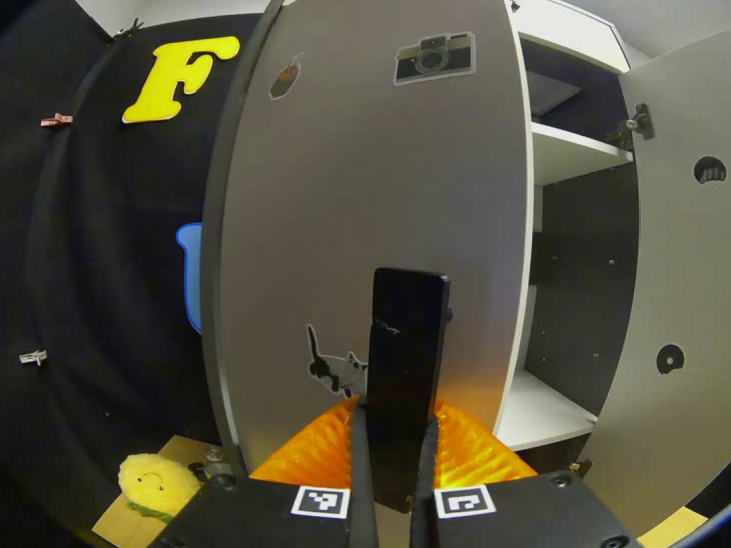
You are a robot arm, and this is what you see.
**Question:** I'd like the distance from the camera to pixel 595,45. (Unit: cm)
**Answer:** The camera is 26.2 cm from pixel 595,45.

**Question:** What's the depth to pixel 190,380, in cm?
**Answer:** Roughly 67.2 cm from the viewpoint.

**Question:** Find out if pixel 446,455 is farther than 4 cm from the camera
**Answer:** Yep

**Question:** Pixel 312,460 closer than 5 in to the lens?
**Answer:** Yep

